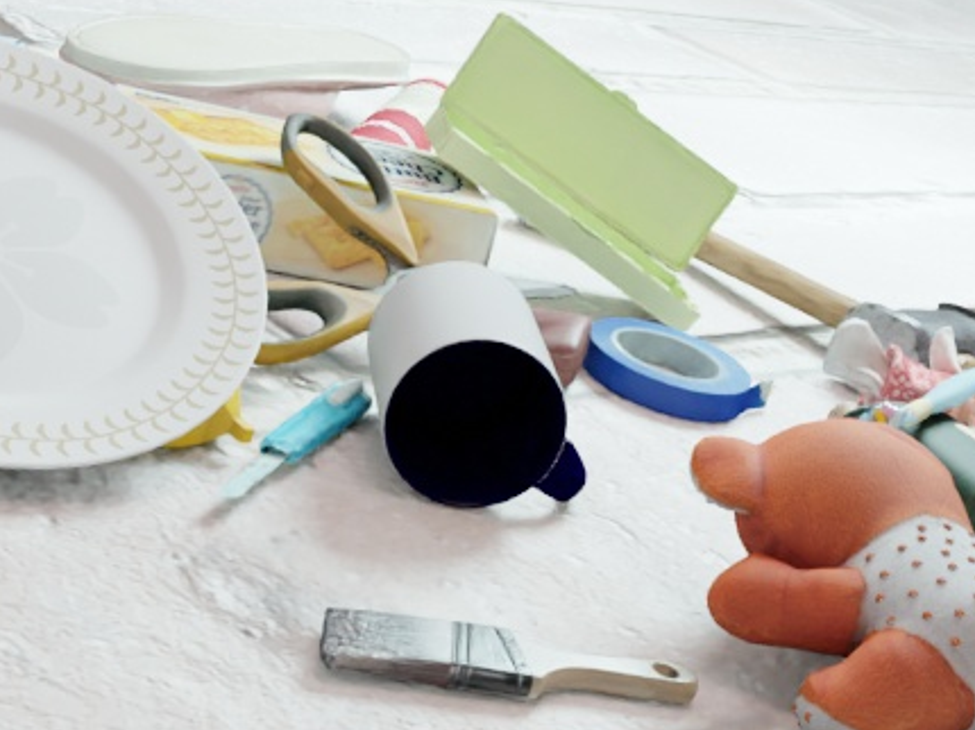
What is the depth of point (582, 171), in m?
1.17
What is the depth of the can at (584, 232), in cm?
131.4
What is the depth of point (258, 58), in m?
1.33
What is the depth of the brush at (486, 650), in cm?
75.6
